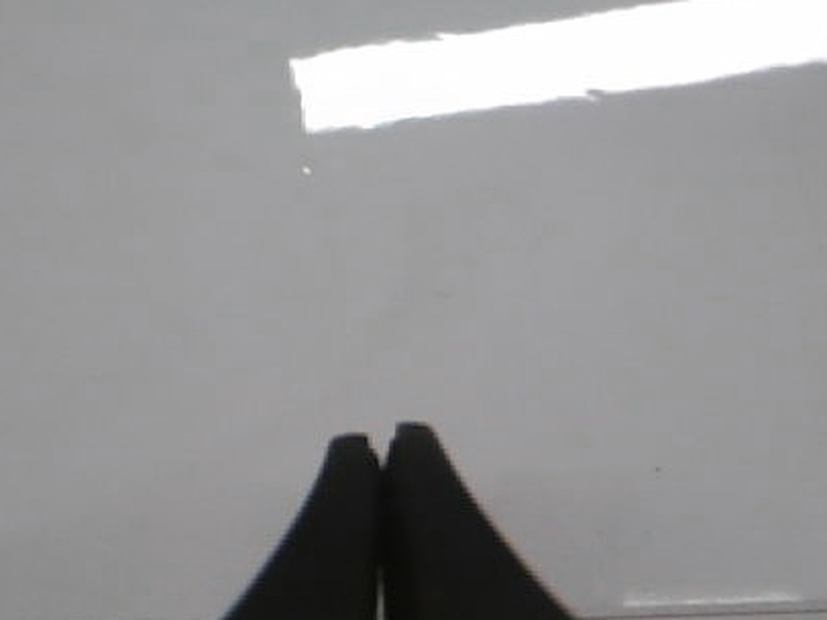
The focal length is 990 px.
Along the gripper's pointing direction, how far is the fingertip plane from the whiteboard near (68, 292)?
1) 0.311 m
2) 0.185 m
3) 0.521 m

2

